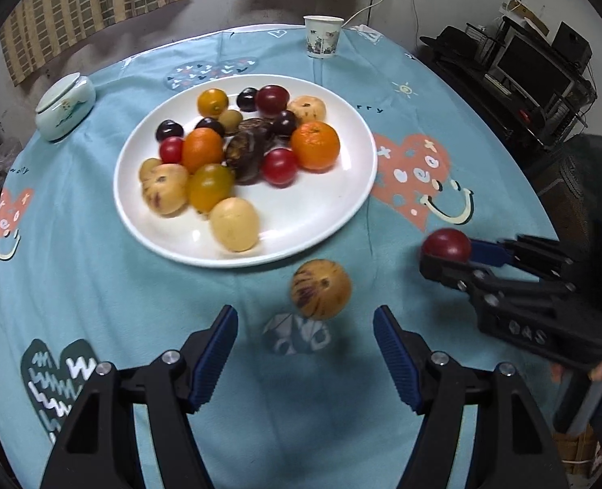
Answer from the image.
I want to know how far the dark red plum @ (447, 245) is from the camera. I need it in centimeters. 15.1 centimeters, roughly.
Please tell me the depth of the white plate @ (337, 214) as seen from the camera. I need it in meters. Roughly 0.185 meters from the viewpoint.
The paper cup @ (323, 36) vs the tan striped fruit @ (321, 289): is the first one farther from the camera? yes
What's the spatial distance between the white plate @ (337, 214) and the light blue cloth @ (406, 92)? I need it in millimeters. Approximately 292 millimeters.
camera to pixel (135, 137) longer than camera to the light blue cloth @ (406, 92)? no
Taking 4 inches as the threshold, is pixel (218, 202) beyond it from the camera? yes
